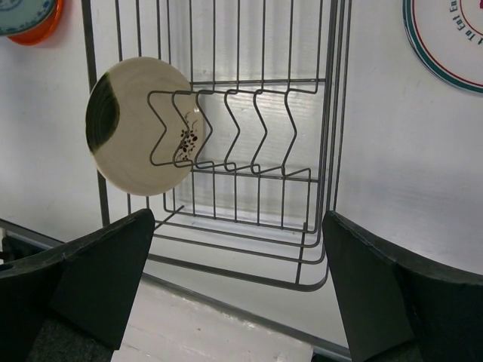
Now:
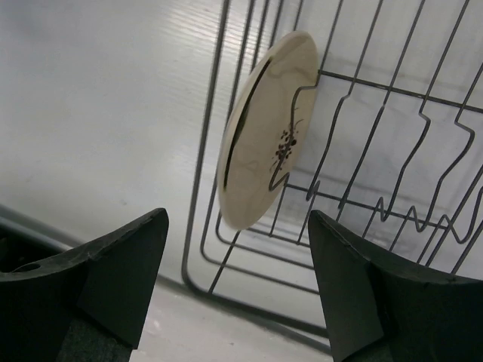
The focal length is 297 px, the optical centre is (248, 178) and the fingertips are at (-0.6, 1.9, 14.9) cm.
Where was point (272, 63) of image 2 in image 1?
[109, 78]
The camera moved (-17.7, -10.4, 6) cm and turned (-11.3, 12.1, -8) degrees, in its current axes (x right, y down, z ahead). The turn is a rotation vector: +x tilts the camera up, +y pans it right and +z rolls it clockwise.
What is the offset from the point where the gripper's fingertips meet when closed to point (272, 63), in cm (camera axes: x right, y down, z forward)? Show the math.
In image 1: (109, 78)
Lens distortion: small
With the camera's turn undone = (109, 78) rotated by (11.3, -12.1, 8) degrees = (26, -42)
Shift in x = 26 - 272 = -246 px
Pixels from centre = 26 - 248 = -222 px
Depth = (focal length * move right - pixels from centre * move ahead) / shift = (297 * (-17.7) - (-222) * 6) / (-246) = (-5256.9 - (-1332)) / (-246) = -3924.9 / (-246) = 16.0 cm
Right of the camera = (x - centre x) * depth / focal length = (272 - 248) * 16.0 / 297 = 1.3 cm
Down from the camera = (y - centre y) * depth / focal length = (63 - 178) * 16.0 / 297 = -6.2 cm
Offset = (right, down, depth) - fingertips = (1.3, -6.2, 16.0) - (-0.6, 1.9, 14.9) = (1.9, -8.1, 1.1) cm
Between the fingers? no
